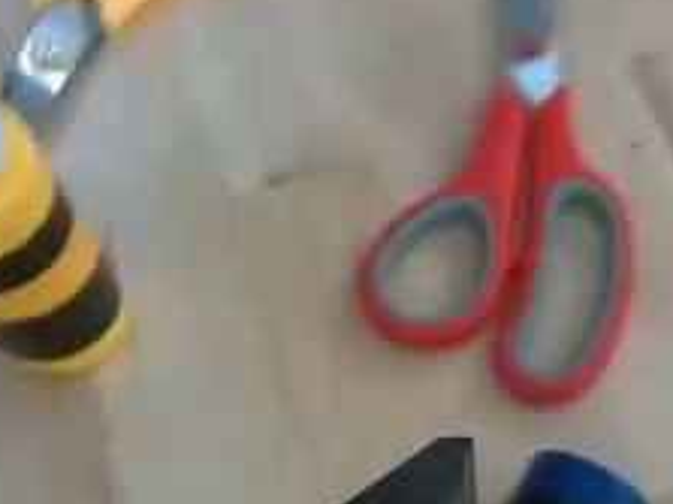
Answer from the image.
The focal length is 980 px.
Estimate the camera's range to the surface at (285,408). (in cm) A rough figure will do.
It's roughly 26cm from the lens.

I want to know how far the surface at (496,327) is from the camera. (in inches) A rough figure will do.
That's 11in.

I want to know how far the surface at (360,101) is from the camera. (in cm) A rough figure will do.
The surface at (360,101) sits about 31cm away.

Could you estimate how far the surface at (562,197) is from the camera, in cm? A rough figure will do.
28cm.

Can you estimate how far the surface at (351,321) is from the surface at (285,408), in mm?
Just about 30mm.

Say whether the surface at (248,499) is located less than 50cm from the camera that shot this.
Yes

